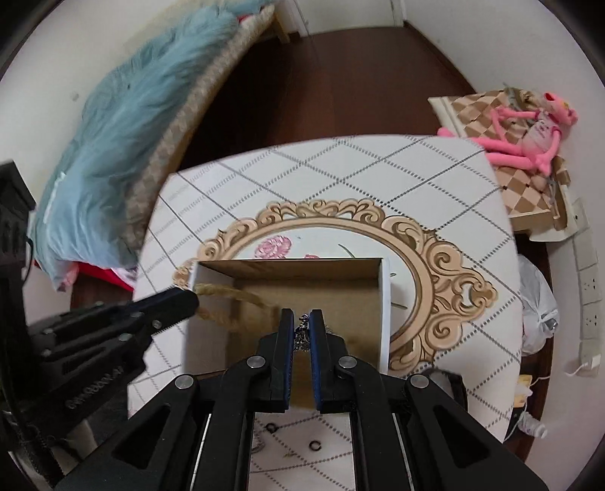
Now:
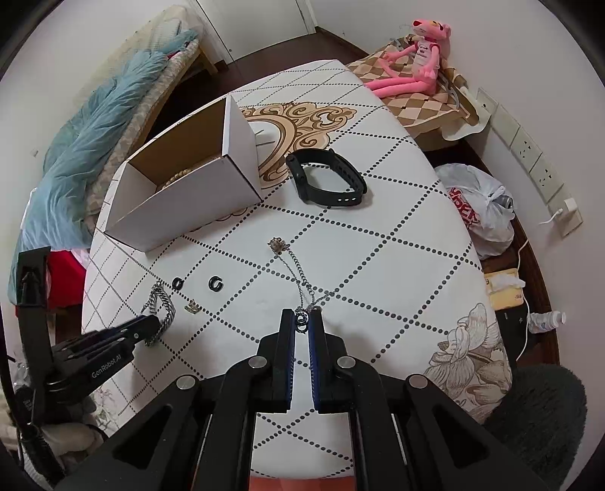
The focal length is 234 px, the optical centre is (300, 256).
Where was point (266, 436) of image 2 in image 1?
out of view
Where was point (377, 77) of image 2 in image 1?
[484, 130]
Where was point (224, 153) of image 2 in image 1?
hidden
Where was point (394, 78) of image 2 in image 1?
[502, 141]
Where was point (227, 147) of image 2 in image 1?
hidden
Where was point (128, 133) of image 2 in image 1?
[182, 116]
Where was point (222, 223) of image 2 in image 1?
hidden
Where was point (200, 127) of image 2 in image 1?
[323, 268]
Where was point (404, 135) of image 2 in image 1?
[518, 349]
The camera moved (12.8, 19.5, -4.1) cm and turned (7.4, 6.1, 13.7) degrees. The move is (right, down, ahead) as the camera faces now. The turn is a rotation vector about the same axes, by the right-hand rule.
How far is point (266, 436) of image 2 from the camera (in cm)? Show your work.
Match in image 1: out of view, so can't triangulate
Estimated depth ~ 14.7 cm
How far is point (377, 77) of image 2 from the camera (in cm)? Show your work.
Match in image 1: (484, 130)
Lens distortion: too large to triangulate
Estimated depth ~ 58.6 cm
